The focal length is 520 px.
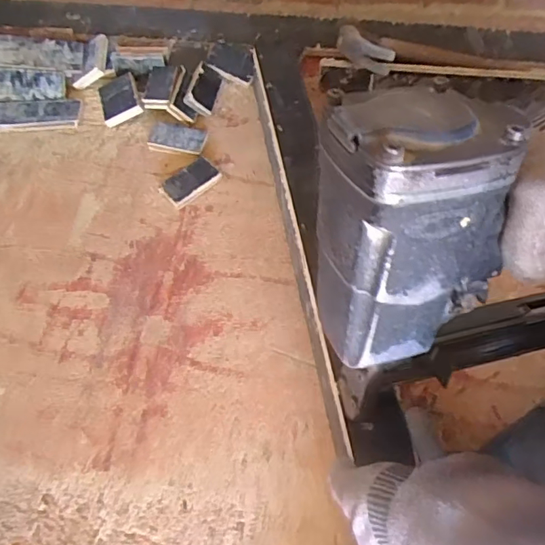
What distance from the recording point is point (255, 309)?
51.6 centimetres

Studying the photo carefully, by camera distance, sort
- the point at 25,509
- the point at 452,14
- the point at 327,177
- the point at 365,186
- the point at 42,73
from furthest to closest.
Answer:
the point at 452,14 → the point at 42,73 → the point at 25,509 → the point at 327,177 → the point at 365,186

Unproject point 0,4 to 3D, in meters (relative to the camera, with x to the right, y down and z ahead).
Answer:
(-0.393, -0.388, 0.724)

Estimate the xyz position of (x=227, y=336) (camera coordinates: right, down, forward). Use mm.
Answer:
(-44, 62, 500)

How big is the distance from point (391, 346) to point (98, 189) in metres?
0.415

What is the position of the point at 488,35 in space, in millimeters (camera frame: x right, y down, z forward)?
(301, -332, 727)

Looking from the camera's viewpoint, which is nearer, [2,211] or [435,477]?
[435,477]

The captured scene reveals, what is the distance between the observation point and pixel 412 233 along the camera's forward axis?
9.18 inches

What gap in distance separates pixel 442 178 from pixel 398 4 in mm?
712

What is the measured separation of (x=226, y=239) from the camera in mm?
556

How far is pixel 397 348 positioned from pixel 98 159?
45.4 cm

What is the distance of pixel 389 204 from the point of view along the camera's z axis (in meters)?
0.219

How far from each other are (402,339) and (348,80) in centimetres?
45.6

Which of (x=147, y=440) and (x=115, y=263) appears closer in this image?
(x=147, y=440)

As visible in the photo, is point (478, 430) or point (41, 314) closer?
point (478, 430)

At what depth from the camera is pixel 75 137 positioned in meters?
0.626

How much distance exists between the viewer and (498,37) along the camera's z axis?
28.44 inches

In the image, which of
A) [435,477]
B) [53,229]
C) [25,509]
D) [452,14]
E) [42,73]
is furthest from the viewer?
[452,14]

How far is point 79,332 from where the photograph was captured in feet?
1.633

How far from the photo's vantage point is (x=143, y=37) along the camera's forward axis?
0.703 m

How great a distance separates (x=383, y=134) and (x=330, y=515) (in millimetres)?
332

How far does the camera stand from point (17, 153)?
1.994 feet

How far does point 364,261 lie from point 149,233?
1.165 feet
